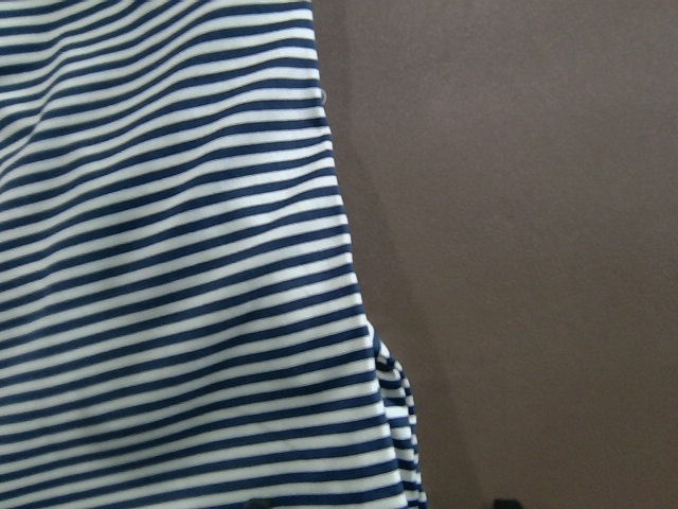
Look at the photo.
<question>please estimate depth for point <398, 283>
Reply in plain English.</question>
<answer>Point <398, 283> has a depth from the camera of 0.159 m.</answer>
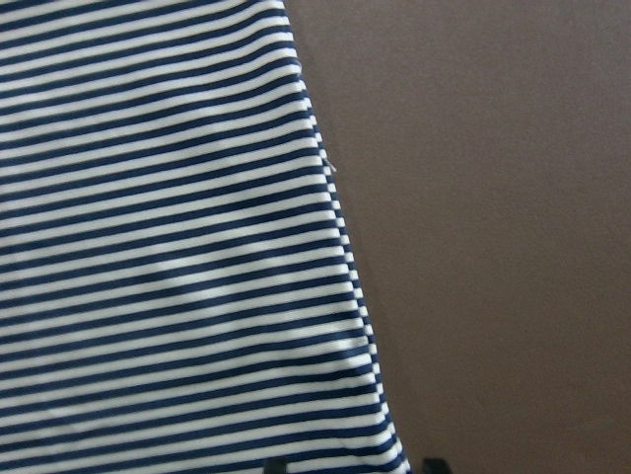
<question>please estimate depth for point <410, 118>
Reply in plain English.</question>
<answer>Point <410, 118> has a depth from the camera of 0.167 m.</answer>
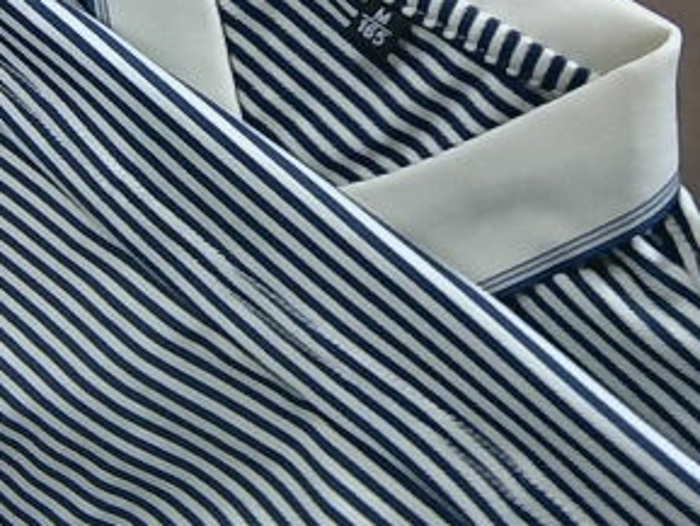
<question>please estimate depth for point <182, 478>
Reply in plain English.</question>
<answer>Point <182, 478> has a depth from the camera of 0.292 m.</answer>
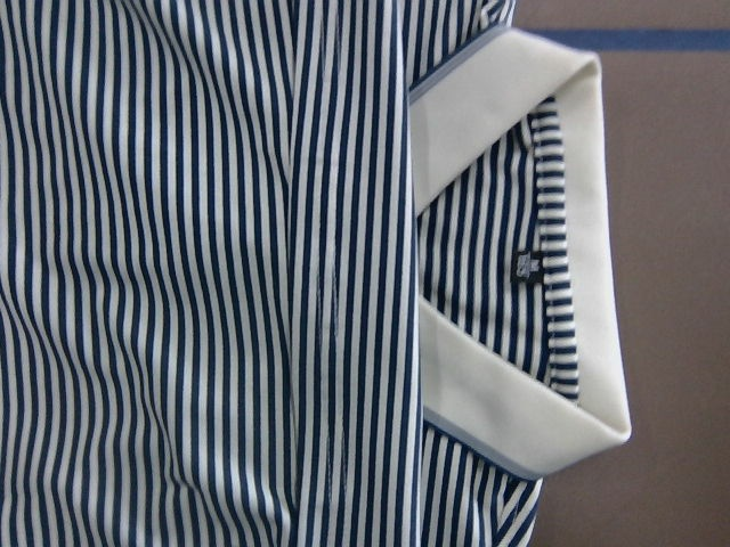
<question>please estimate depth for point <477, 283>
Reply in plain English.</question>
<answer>Point <477, 283> has a depth from the camera of 0.223 m.</answer>
